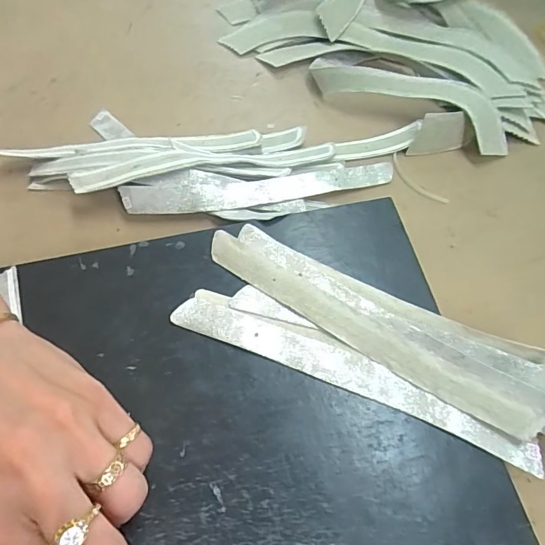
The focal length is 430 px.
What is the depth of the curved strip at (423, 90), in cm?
33.2
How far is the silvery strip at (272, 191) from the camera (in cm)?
29.9
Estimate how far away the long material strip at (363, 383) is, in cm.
22.1
